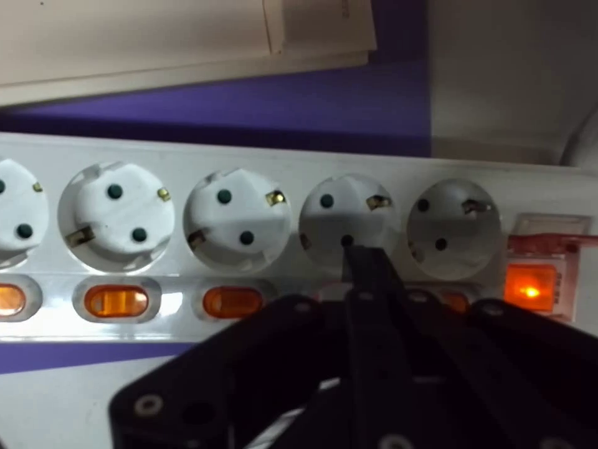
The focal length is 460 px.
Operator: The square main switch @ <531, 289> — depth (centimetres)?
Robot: Roughly 19.4 cm.
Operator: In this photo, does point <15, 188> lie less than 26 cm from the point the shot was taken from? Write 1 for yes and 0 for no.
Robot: 1
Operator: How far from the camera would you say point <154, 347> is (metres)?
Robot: Roughly 0.202 m.
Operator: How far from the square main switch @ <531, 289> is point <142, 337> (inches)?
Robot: Roughly 6.2 in.
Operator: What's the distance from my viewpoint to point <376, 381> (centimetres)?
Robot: Roughly 8.6 cm.
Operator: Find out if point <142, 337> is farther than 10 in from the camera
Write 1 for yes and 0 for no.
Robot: 0
